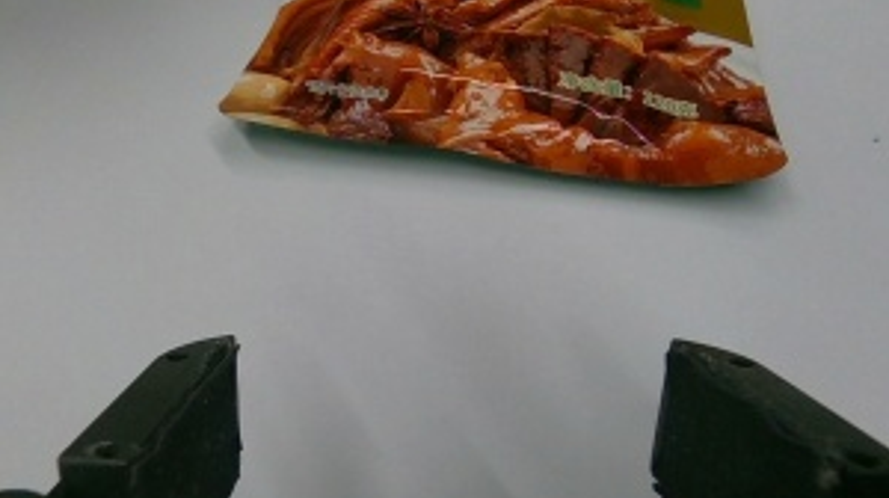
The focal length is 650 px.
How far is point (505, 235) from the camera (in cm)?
17.9
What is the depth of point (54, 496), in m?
0.068
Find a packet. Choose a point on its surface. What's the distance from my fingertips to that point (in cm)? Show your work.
Where the fingertips would meet: at (435, 366), depth ~ 11.2 cm
Packet: at (579, 75), depth ~ 19.7 cm
Forward = object depth - fingertip depth = 19.7 - 11.2 = 8.5 cm
Right of the fingertips ~ 5.1 cm
Down from the fingertips ~ -8.4 cm
Total distance = sqrt(forward**2 + right**2 + down**2) = sqrt(8.5**2 + 5.1**2 + (-8.4)**2) = 13.0 cm
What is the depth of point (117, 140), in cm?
21.1
